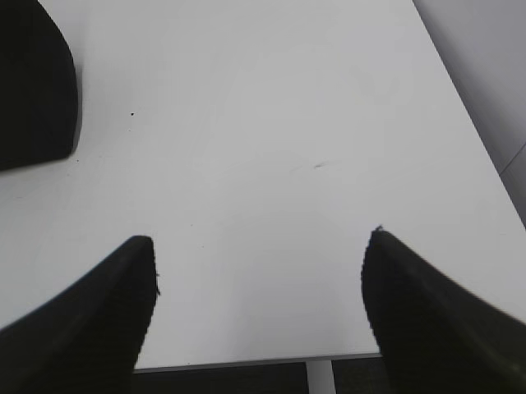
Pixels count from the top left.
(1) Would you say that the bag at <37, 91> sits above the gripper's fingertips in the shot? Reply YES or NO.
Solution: YES
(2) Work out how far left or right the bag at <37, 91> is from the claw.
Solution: left: 19.3 cm
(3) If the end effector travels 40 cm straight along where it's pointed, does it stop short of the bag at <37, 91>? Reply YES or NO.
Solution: NO
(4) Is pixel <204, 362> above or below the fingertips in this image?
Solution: below
